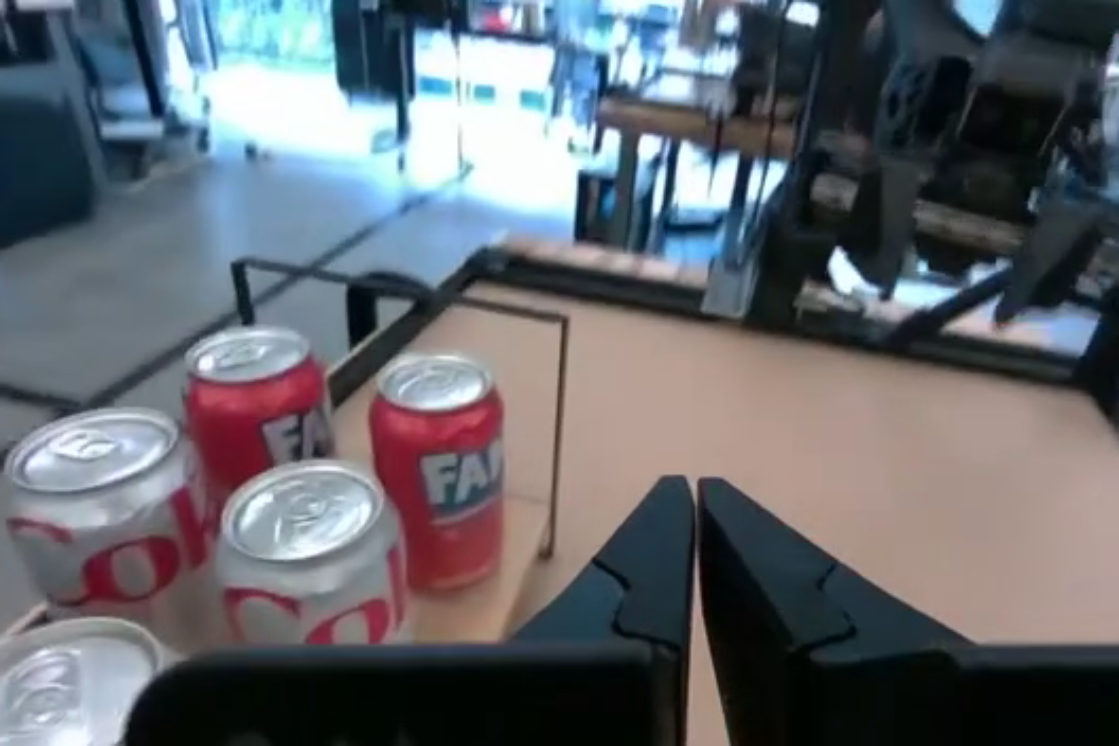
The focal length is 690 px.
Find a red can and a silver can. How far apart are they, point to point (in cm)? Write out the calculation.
Red can: pixel (437, 414), depth ≈ 32.0 cm
Silver can: pixel (310, 562), depth ≈ 23.4 cm
Gap in the image plane ≈ 5.2 cm
Depth gap = 32.0 - 23.4 = 8.6 cm
Straight-line distance = √(gap in the image plane² + depth gap²) = √(5.2² + 8.6²) = 10.0 cm
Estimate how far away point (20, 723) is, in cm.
17.3
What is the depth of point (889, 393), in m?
0.743
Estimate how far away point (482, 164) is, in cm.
420.2
